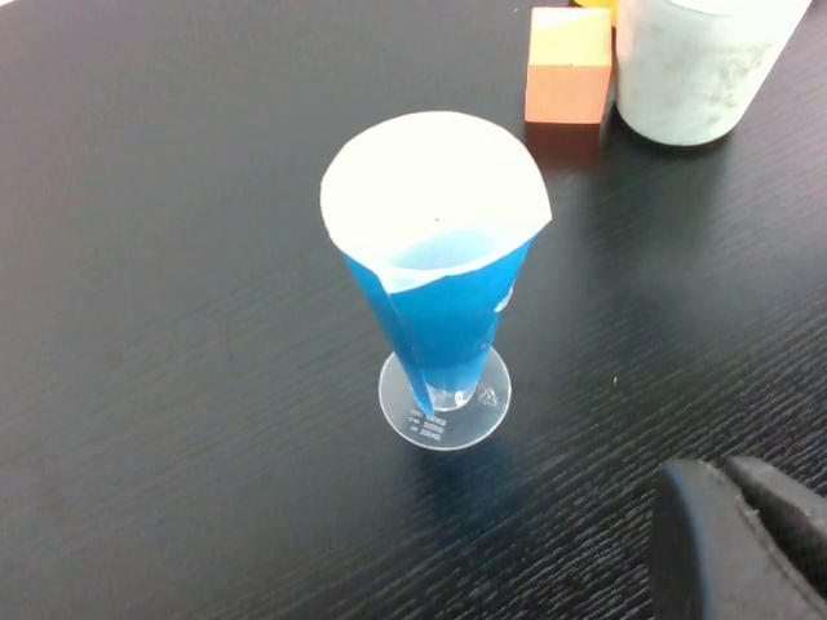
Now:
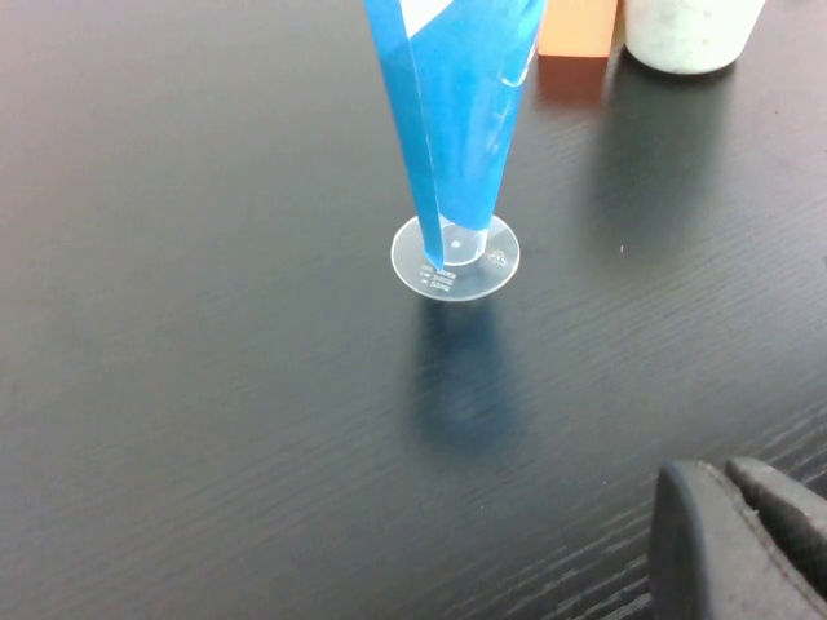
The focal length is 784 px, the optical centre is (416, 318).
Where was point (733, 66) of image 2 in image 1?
[731, 133]
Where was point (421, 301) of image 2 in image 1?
[412, 451]
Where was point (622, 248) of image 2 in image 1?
[615, 380]
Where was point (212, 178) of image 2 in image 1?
[190, 295]
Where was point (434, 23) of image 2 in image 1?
[416, 292]
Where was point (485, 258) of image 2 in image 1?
[475, 400]
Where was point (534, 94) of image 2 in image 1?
hidden
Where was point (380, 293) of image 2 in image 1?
[370, 443]
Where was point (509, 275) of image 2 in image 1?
[500, 418]
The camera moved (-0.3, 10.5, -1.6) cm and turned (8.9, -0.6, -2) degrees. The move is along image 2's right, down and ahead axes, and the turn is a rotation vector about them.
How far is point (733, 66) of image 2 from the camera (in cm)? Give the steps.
Same point in image 1: (731, 133)
Lens distortion: small
Without the rotation = (731, 133) rotated by (-8.9, 0.6, 2) degrees = (737, 268)
Shift in y = 268 - 66 = 202 px
Pixels from centre = 268 - 318 = -50 px
Depth = (focal length * move down - pixels from centre * move ahead) / shift = (784 * 10.5 - (-50) * (-1.6)) / 202 = (8232 - 80) / 202 = 8152 / 202 = 40.4 cm
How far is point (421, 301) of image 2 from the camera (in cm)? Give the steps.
Same point in image 1: (412, 451)
Lens distortion: small
Without the rotation = (412, 451) rotated by (-8.9, 0.6, 2) degrees = (413, 581)
Shift in y = 581 - 301 = 280 px
Pixels from centre = 581 - 318 = 263 px
Depth = (focal length * move down - pixels from centre * move ahead) / shift = (784 * 10.5 - 263 * (-1.6)) / 280 = (8232 - (-420.8)) / 280 = 8652.8 / 280 = 30.9 cm
